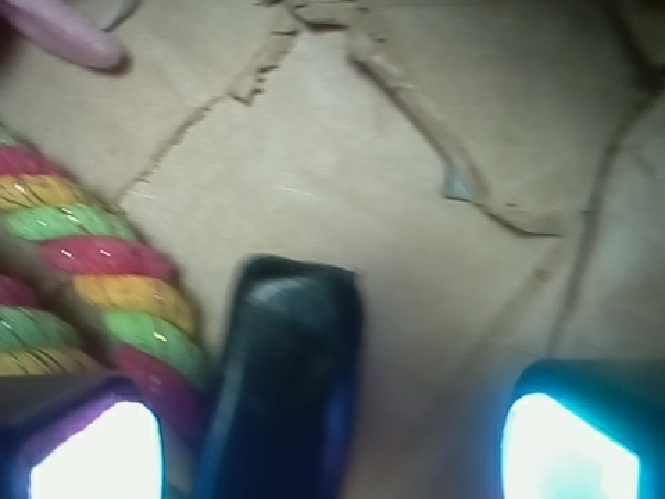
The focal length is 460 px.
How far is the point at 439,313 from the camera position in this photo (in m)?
0.12

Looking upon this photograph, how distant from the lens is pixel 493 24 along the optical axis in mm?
118

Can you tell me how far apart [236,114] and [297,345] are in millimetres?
64

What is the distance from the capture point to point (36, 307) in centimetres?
8.7

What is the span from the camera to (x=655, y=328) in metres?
0.11

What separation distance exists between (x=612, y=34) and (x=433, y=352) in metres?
0.10

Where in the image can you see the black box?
[276, 419]

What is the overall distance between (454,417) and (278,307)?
0.07 meters

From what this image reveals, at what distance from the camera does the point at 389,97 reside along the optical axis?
117 millimetres

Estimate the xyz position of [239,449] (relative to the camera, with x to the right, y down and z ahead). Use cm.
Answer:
(-1.6, 3.5, 7.8)

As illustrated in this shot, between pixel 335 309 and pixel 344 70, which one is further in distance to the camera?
pixel 344 70

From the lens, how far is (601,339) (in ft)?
0.37

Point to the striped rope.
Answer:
[47, 252]

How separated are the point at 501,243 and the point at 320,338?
0.208 feet

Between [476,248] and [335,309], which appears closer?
[335,309]

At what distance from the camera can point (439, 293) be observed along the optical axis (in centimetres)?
11.8

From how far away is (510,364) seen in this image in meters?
0.12

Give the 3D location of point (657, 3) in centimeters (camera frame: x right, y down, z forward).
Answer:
(7.8, -5.9, 10.3)
